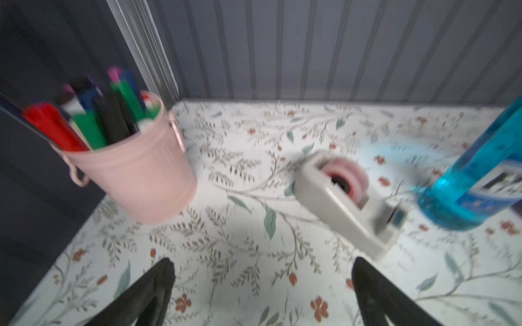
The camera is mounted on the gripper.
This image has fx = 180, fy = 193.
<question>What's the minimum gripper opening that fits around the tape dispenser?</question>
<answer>Around 2.5 inches</answer>
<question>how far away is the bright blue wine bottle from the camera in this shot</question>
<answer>Around 7.1 inches</answer>
